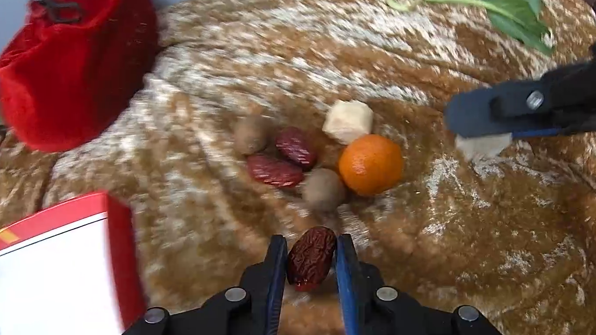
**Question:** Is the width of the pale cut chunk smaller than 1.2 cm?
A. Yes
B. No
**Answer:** B

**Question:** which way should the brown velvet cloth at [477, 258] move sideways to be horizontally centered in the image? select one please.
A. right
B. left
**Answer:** B

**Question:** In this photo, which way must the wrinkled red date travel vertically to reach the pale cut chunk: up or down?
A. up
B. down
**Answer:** A

